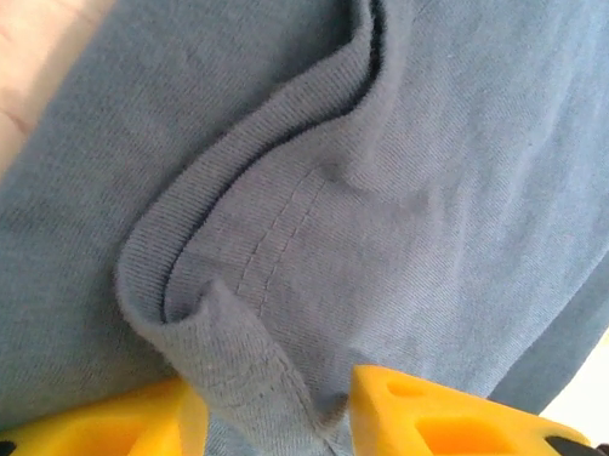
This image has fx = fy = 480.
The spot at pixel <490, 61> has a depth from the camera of 10.5 cm.
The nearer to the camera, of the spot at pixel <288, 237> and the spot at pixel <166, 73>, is the spot at pixel <166, 73>.
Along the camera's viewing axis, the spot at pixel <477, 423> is 7.2 cm out.
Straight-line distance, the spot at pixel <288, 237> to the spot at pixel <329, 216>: 1.0 cm.
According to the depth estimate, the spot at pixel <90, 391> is 7.1 cm from the camera.
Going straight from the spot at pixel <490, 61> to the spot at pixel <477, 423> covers 7.4 cm.
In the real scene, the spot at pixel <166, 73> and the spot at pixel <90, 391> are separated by 4.8 cm, point to point.
